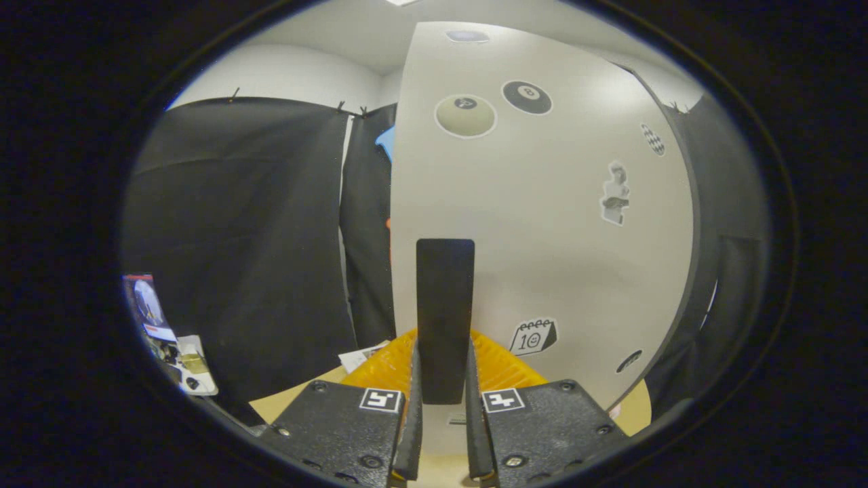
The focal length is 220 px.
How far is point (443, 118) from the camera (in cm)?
14.3
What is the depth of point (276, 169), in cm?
77.5
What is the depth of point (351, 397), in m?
0.060
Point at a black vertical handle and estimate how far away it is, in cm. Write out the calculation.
Location: (444, 255)
Edge pixels: (418, 321), (470, 321)
Size in pixels = 470 − 418 = 52 px
True size ≈ 3.1 cm
Depth = focal length × true size / size in pixels = 220 × 3.1 / 52 = 13.1 cm
